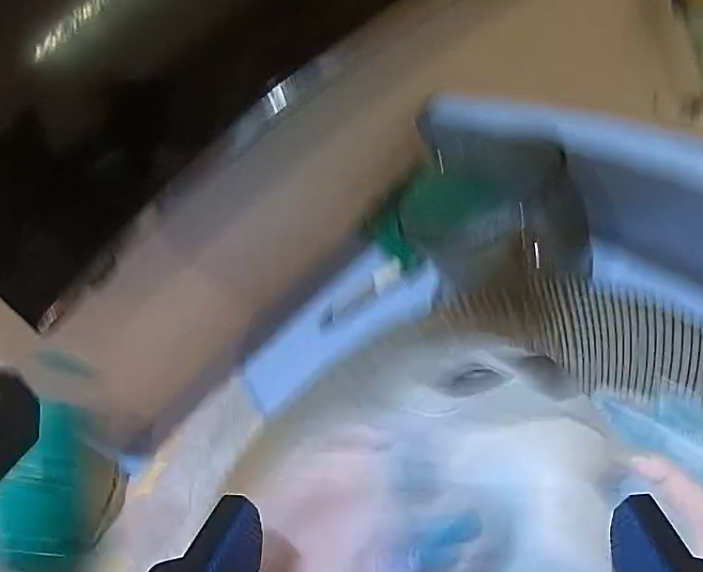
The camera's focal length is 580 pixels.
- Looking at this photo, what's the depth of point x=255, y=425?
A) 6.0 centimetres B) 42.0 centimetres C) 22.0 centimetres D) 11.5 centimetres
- B)
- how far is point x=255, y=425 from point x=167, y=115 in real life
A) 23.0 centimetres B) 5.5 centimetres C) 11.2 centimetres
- A)
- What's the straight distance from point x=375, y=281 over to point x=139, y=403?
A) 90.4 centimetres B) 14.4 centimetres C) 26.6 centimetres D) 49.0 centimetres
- C)
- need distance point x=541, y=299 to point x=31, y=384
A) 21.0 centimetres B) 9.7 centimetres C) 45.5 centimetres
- C)
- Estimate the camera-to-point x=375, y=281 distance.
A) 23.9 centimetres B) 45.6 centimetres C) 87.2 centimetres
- B)
